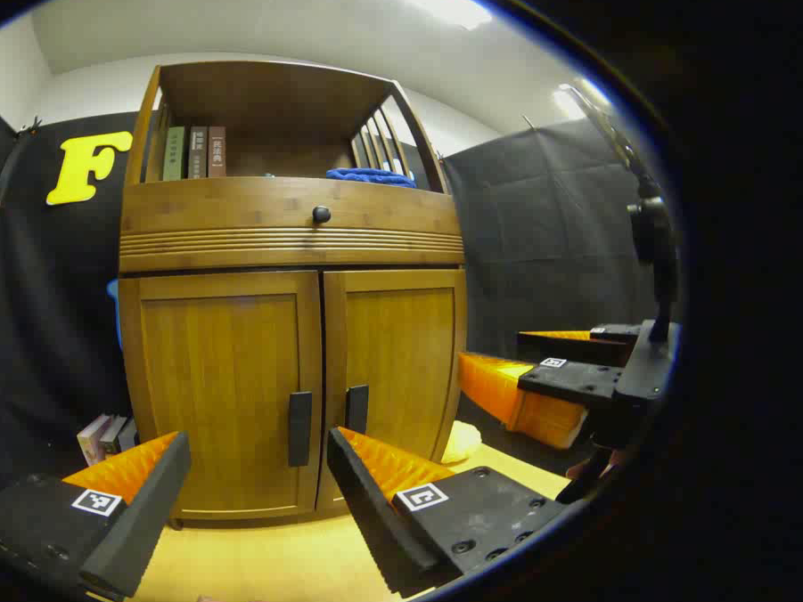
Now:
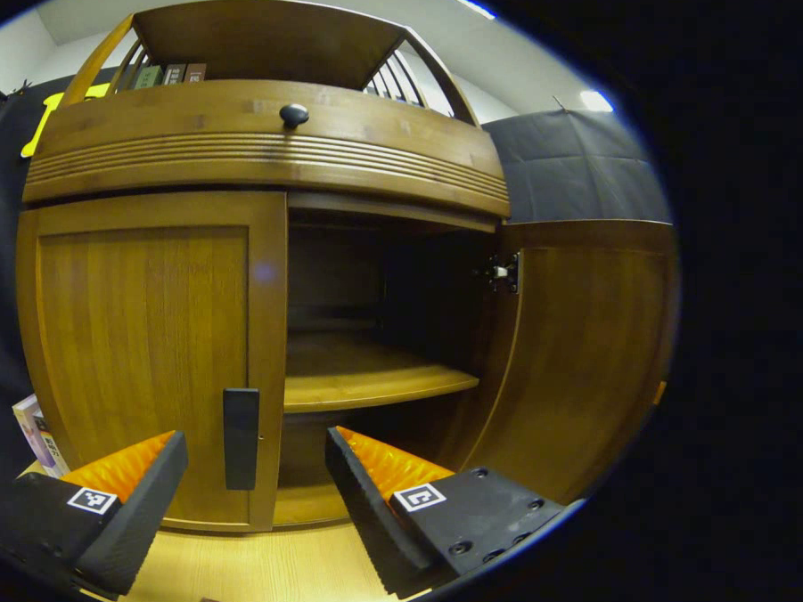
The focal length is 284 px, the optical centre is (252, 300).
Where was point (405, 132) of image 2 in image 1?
[390, 213]
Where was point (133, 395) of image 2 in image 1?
[221, 409]
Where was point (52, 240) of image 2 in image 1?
[153, 303]
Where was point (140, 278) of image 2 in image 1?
[227, 329]
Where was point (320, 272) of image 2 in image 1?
hidden
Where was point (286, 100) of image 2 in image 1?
[312, 197]
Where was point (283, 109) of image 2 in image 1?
[314, 210]
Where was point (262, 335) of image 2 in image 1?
[308, 360]
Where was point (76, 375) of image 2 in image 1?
[175, 399]
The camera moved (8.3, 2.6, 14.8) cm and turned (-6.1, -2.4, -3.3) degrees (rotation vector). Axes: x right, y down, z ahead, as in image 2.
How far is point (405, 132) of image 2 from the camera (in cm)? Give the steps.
Match in image 1: (390, 213)
Lens distortion: too large to triangulate
Estimated depth ~ 22.6 cm
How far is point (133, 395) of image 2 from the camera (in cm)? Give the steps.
Match in image 1: (221, 409)
Lens distortion: too large to triangulate
Estimated depth ~ 25.9 cm
